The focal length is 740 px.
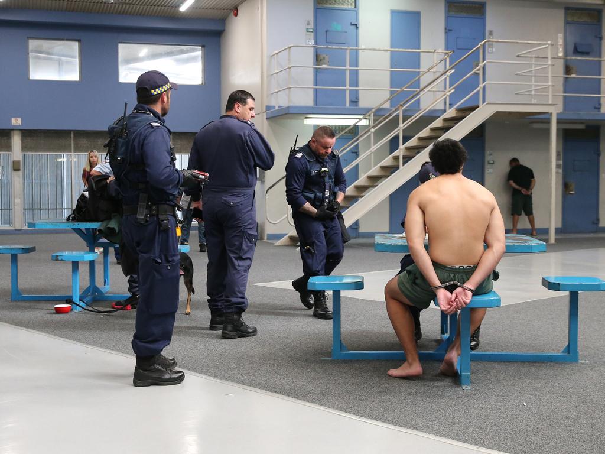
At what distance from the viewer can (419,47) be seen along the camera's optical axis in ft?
49.1

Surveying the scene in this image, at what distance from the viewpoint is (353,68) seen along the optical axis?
42.7 ft

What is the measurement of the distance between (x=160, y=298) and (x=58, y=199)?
546 inches

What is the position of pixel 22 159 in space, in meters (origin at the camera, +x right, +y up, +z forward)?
(-6.24, 1.51, 16.58)

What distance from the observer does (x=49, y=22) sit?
16.0 metres

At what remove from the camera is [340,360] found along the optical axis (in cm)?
468

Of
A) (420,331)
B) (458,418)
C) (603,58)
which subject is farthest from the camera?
(603,58)

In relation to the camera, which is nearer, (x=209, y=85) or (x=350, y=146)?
(x=350, y=146)

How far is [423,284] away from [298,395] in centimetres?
93

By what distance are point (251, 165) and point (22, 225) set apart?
12.7 m

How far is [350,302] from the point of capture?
695 cm

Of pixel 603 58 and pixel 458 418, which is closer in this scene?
pixel 458 418

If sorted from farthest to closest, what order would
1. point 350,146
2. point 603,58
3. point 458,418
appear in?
point 603,58, point 350,146, point 458,418

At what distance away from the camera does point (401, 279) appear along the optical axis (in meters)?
4.26

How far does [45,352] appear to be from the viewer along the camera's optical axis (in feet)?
16.0

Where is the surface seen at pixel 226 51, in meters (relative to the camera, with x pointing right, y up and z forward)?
(-1.72, 3.97, 16.80)

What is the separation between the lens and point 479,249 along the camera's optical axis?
4117mm

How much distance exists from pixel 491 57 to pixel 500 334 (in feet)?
36.0

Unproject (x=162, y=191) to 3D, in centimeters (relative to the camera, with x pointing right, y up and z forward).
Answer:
(-75, 19, 400)

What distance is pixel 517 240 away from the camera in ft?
15.9

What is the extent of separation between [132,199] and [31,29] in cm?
1380

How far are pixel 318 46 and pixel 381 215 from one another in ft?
12.4

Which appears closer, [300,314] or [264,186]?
[300,314]
